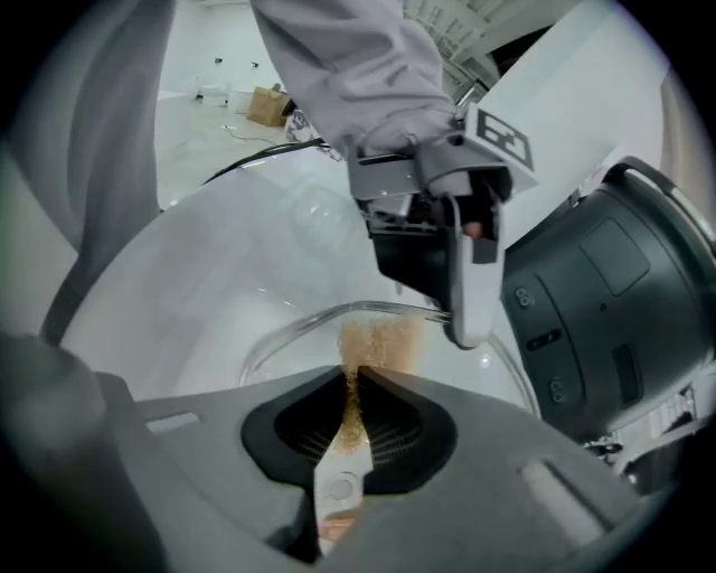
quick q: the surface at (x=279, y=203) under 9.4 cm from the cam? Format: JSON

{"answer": false}

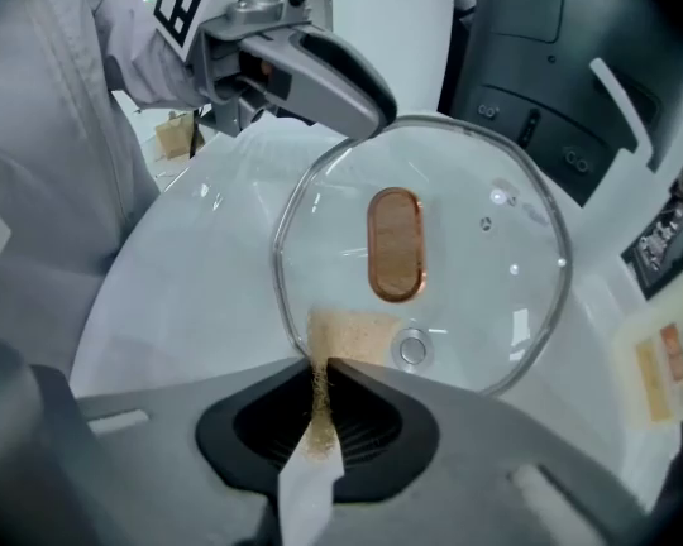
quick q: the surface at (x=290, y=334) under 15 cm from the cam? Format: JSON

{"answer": false}

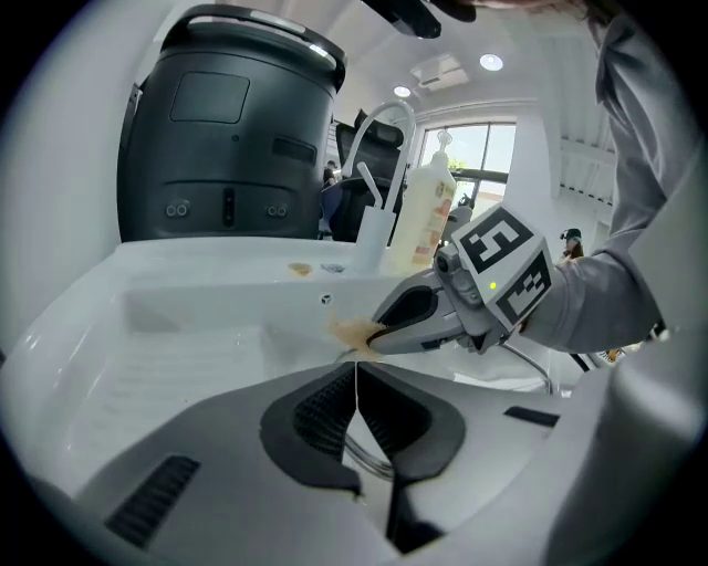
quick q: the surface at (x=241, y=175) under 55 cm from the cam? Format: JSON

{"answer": true}

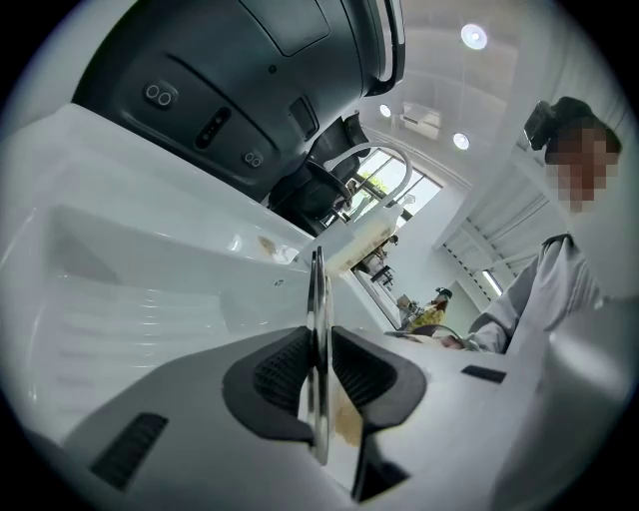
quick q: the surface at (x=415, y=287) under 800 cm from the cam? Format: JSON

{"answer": true}

